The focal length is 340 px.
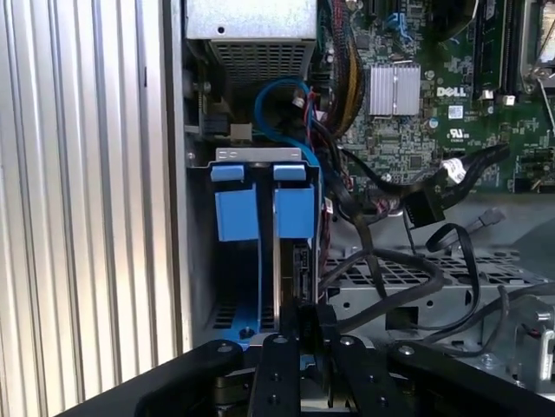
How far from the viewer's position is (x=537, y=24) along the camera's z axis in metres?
0.299

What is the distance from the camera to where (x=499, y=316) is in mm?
234

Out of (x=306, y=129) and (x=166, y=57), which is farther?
(x=306, y=129)

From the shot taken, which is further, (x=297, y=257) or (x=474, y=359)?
(x=474, y=359)

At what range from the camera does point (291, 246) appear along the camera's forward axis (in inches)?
7.38

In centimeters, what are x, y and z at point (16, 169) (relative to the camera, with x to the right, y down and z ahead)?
(-25.3, -4.1, 32.7)

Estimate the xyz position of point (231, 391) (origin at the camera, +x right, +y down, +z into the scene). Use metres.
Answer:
(-0.014, 0.053, 0.100)

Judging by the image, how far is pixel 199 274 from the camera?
21.1 centimetres

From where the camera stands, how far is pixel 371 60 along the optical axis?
301mm

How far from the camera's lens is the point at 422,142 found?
31.1 centimetres

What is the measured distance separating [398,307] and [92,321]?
0.978 feet

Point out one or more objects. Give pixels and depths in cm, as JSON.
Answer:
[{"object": "disk", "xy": [299, 270], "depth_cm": 18.9}]

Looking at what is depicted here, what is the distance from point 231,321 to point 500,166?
10.99 inches

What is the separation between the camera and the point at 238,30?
0.527 feet

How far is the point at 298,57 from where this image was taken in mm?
187

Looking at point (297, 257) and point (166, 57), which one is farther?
point (297, 257)

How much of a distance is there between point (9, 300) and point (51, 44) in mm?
253

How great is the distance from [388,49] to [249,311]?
251 mm
